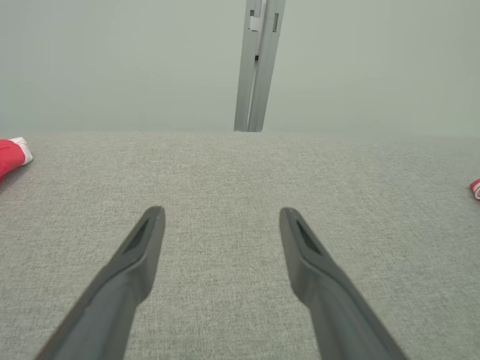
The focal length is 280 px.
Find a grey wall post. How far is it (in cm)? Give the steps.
Location: (257, 64)
Endpoints: (240, 63), (273, 67)
Size in pixels = √((273 − 240)² + (67 − 63)²) = 33 px
True size ≈ 7.7 cm
Distance from the camera = focal length × true size / size in pixels = 280 × 7.7 / 33 = 65.3 cm
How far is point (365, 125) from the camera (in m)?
0.76
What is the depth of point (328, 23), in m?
0.60
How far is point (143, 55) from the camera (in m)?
0.60
